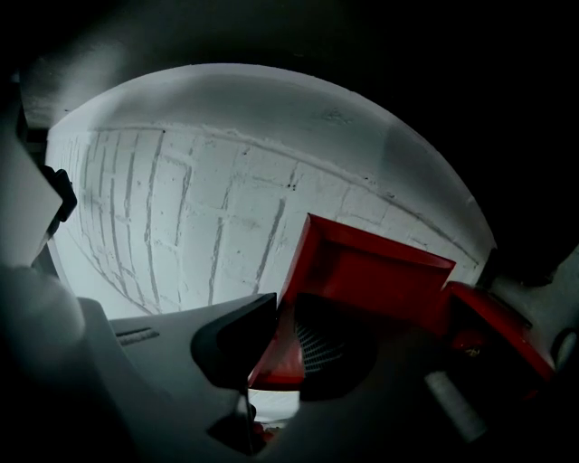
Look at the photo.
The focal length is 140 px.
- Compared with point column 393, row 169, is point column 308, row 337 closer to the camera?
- yes
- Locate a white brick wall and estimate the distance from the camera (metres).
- column 182, row 207, 0.150 m
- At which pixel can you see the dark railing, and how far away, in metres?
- I can't spot any dark railing.
